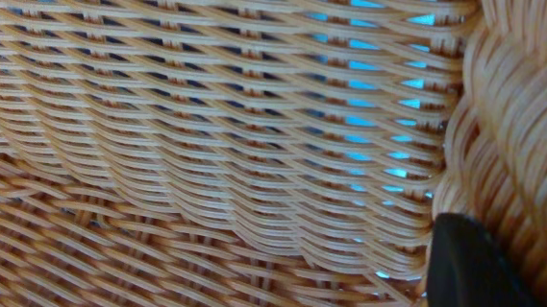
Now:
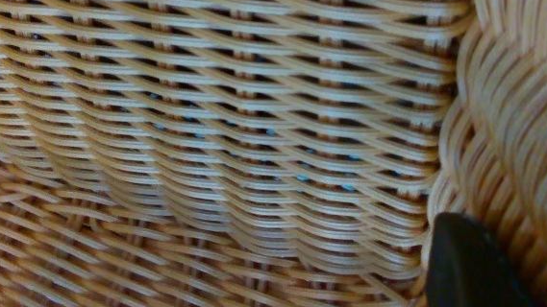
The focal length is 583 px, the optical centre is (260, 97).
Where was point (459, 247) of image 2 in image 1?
on the gripper
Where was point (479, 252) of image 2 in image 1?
on the gripper
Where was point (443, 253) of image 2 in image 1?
on the gripper
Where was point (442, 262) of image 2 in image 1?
on the gripper
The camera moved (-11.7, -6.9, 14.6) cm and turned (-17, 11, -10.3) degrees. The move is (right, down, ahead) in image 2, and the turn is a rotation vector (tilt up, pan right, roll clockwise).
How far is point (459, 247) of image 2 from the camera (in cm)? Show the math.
Match in image 1: it moves with the camera, so can't triangulate
Depth by eye ≈ 10.7 cm
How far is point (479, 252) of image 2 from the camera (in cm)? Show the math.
Match in image 1: it moves with the camera, so can't triangulate
Depth by eye ≈ 10.5 cm
